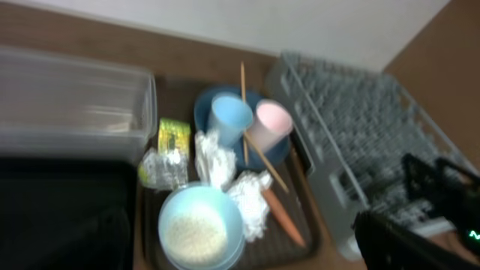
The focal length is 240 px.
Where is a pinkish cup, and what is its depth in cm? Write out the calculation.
Position in the image: (272, 126)
Edge pixels: (251, 136), (284, 108)
Size in the image = sqrt((284 - 251)^2 + (136 - 108)^2) = 43 px
Actual size ≈ 9.0 cm
Depth = focal length * actual size / size in the image = 240 * 9.0 / 43 = 50.2 cm
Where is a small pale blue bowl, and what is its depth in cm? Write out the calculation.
Position in the image: (199, 194)
Edge pixels: (158, 226), (242, 226)
Size in the image = 242 - 158 = 84 px
Actual size ≈ 11.8 cm
Depth = focal length * actual size / size in the image = 240 * 11.8 / 84 = 33.7 cm
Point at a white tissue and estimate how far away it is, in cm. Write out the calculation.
Position in the image: (215, 158)
Edge pixels: (195, 160), (235, 160)
Size in the image = 235 - 195 = 40 px
Actual size ≈ 6.8 cm
Depth = focal length * actual size / size in the image = 240 * 6.8 / 40 = 40.8 cm
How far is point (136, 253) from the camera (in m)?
0.32
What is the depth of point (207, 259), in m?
0.34
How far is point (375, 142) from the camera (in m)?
0.66
